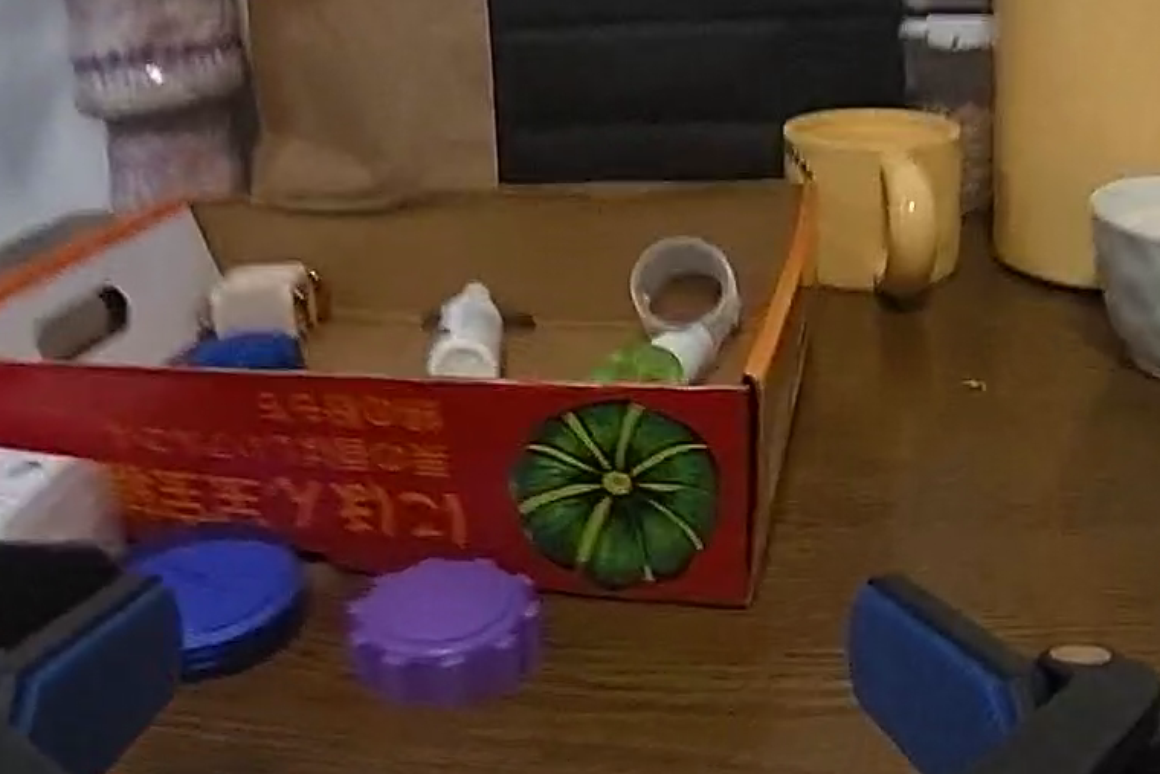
Tell me the move, in the camera's own directions (left/right, up/down, forward/back), that brings the flower vase located at (153, 45) to where the yellow mug located at (878, 197) is. Report lengths in m. Use signs: + is right and up and forward. Answer in JSON.
Answer: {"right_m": 0.436, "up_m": -0.137, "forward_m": -0.236}
Seen from the camera, does the yellow mug appear farther or closer than the purple lid? Answer in JSON.
Answer: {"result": "farther"}
For the yellow mug, the stationary target, which direction must the purple lid be moved horizontally in the image? Answer in JSON.
Answer: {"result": "right"}
Toward the purple lid in the image: is the flower vase moved up or down? Answer in JSON.
Answer: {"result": "down"}
